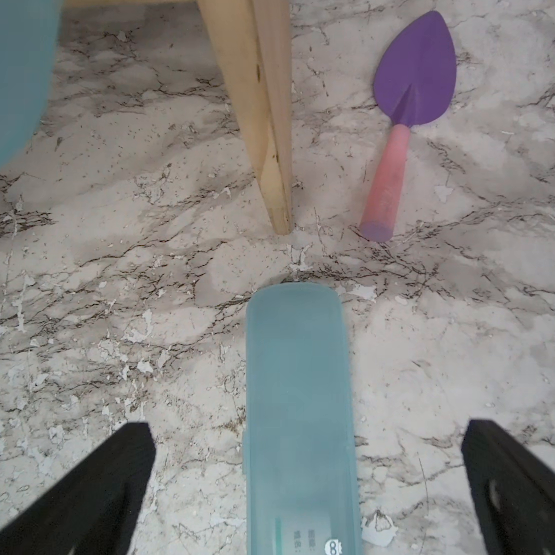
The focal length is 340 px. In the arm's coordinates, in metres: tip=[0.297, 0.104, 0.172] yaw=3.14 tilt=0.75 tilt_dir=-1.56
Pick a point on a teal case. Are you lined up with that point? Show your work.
Teal case: at (297, 441)
Going straight down, the gripper lands at: (301, 393)
Gap right in the image ≈ -0.003 m
Gap up in the image ≈ -0.030 m
Image right, in the arm's axes = (cos(yaw), sin(yaw)) = (cos(3.14), sin(3.14)) = (-1.000, 0.002)
Image up, in the arm's axes = (-sin(yaw), cos(yaw)) = (-0.002, -1.000)
Move = gap right × image right + gap up × image up = -0.003 × (-1.000, 0.002) + (-0.030) × (-0.002, -1.000) = (0.003, 0.030) m
New position = tip + move = (0.297, 0.104) + (0.003, 0.030) = (0.300, 0.134) m
Length of the move = √(0.003² + 0.030²) = 0.030 m
Lined up (within 0.02 m)? 0.030 ≥ 0.02, so no
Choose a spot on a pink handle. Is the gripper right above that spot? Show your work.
Pink handle: at (377, 225)
Going straight down, the gripper lands at: (301, 393)
Gap right in the image ≈ 0.055 m
Gap up in the image ≈ 0.112 m
Image right, in the arm's axes = (cos(yaw), sin(yaw)) = (cos(3.14), sin(3.14)) = (-1.000, 0.002)
Image up, in the arm's axes = (-sin(yaw), cos(yaw)) = (-0.002, -1.000)
Move = gap right × image right + gap up × image up = 0.055 × (-1.000, 0.002) + 0.112 × (-0.002, -1.000) = (-0.055, -0.112) m
New position = tip + move = (0.297, 0.104) + (-0.055, -0.112) = (0.242, -0.008) m
Length of the move = √((-0.055)² + (-0.112)²) = 0.125 m
Lined up (within 0.02 m)? 0.125 ≥ 0.02, so no
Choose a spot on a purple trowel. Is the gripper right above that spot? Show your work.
Purple trowel: at (413, 85)
Going straight down, the gripper lands at: (301, 393)
Gap right in the image ≈ 0.102 m
Gap up in the image ≈ 0.249 m
Image right, in the arm's axes = (cos(yaw), sin(yaw)) = (cos(3.14), sin(3.14)) = (-1.000, 0.002)
Image up, in the arm's axes = (-sin(yaw), cos(yaw)) = (-0.002, -1.000)
Move = gap right × image right + gap up × image up = 0.102 × (-1.000, 0.002) + 0.249 × (-0.002, -1.000) = (-0.102, -0.249) m
New position = tip + move = (0.297, 0.104) + (-0.102, -0.249) = (0.195, -0.145) m
Length of the move = √((-0.102)² + (-0.249)²) = 0.269 m
Lined up (within 0.02 m)? 0.269 ≥ 0.02, so no
